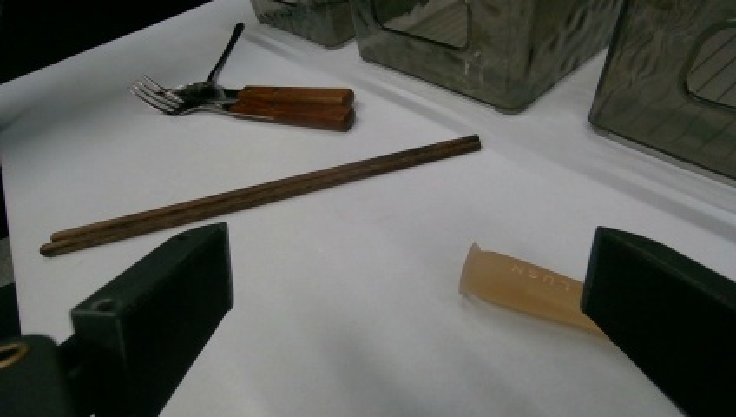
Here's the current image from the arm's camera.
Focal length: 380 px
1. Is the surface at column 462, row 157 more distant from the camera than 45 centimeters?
Nope.
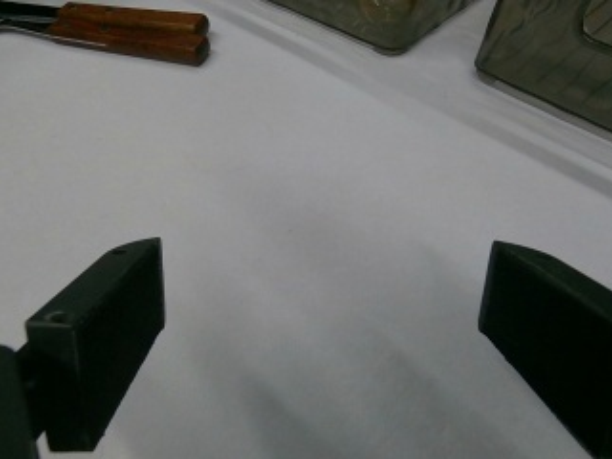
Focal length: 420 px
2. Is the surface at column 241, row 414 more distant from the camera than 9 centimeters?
Yep.
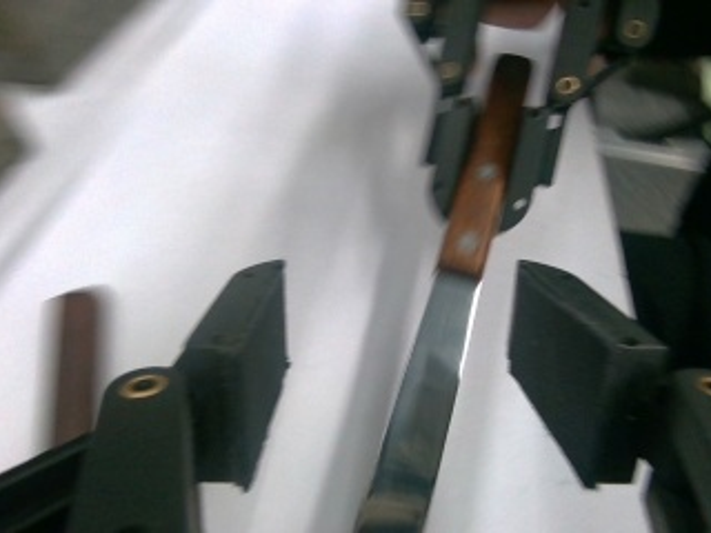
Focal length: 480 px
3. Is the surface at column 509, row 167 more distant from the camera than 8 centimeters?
Yep.
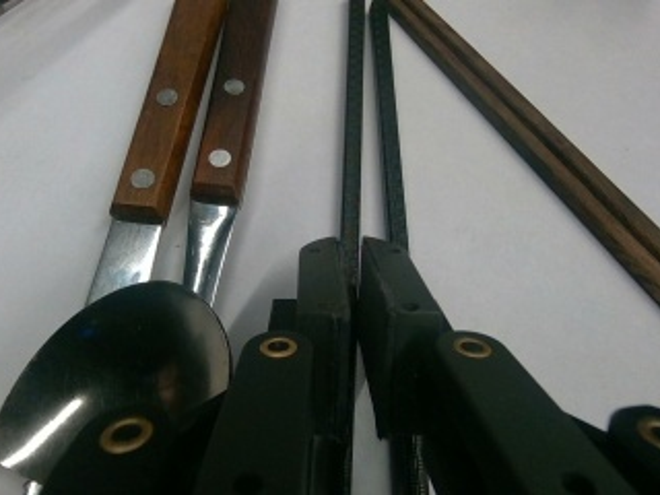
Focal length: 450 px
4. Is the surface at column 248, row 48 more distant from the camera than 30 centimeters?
Nope.
